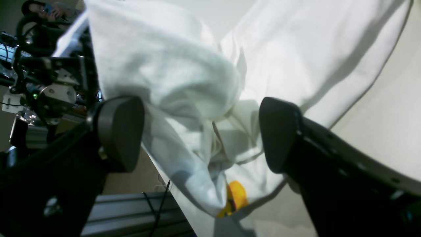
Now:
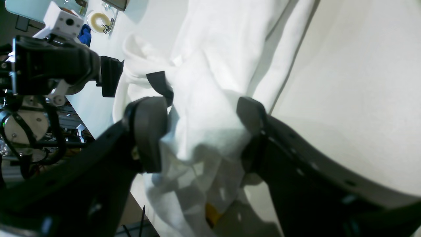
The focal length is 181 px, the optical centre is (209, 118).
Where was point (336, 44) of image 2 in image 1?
out of view
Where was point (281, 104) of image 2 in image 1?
[354, 116]
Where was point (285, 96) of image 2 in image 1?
[361, 106]
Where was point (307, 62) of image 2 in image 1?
[397, 75]
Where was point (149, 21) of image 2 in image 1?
out of view
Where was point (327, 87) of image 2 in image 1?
[417, 107]
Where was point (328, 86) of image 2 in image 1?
[419, 106]
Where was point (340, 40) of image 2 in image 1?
out of view
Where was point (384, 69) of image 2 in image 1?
out of view
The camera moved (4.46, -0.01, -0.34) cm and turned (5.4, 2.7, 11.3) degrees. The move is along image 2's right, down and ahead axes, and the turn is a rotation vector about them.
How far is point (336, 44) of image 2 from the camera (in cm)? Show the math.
In image 1: out of view, so can't triangulate
Depth by eye ≈ 12.6 cm
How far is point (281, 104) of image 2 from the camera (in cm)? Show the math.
In image 1: (354, 116)
Lens distortion: small
With the camera's turn undone = (354, 116) rotated by (-5.4, -2.7, -11.3) degrees = (339, 106)
Shift in x = 339 − 281 = 58 px
Pixels from centre = 339 − 209 = 130 px
Depth = (focal length × move right − pixels from centre × move ahead) ÷ shift = (181 × 4.46 − 130 × (-0.34)) ÷ 58 = (807.26 − (-44.2)) ÷ 58 = 851.46 ÷ 58 = 14.7 cm
